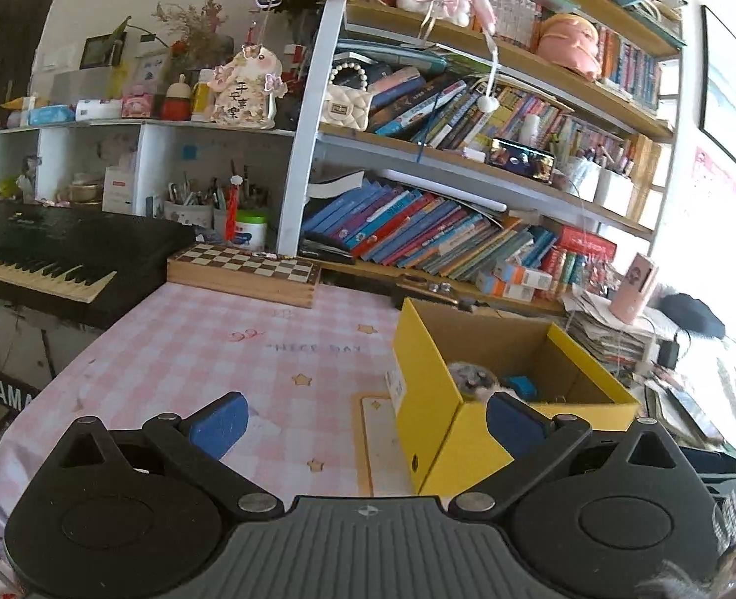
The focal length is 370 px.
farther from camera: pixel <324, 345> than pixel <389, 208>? no
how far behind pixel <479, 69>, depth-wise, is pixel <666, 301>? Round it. 19 inches
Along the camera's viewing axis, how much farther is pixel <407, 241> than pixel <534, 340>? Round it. 14 inches
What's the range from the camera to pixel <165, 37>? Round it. 30 inches
